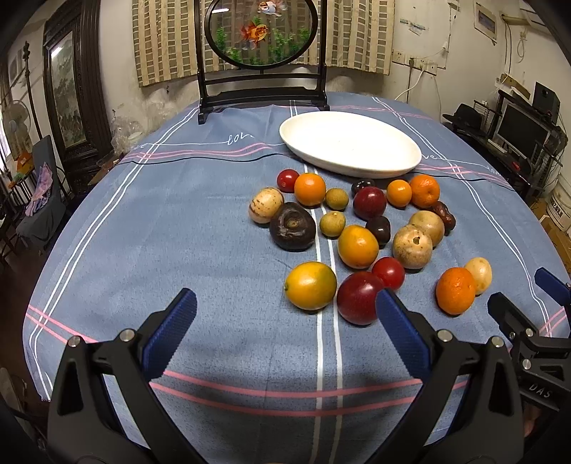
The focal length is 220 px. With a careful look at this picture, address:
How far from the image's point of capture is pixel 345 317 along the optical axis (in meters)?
0.155

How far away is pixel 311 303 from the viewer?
15.4 centimetres

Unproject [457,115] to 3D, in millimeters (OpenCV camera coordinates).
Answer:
(1075, -693, 915)

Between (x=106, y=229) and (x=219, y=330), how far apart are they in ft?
0.740

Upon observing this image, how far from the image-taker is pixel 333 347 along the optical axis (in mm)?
141

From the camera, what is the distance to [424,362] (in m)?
0.054

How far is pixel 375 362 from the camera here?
129mm

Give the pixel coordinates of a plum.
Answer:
(362, 186)

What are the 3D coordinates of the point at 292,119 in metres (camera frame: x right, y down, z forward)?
(0.015, -0.210, 0.396)

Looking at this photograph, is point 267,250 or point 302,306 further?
point 267,250

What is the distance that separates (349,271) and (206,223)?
6.46 inches

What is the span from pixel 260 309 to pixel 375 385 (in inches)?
4.31

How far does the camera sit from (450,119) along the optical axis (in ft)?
3.171

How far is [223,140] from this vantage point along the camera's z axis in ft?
1.318

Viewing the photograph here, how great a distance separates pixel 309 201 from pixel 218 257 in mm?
119

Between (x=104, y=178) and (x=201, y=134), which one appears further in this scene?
(x=201, y=134)

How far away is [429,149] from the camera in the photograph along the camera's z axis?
390 millimetres

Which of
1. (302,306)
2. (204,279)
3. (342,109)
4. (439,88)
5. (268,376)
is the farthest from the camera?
(439,88)
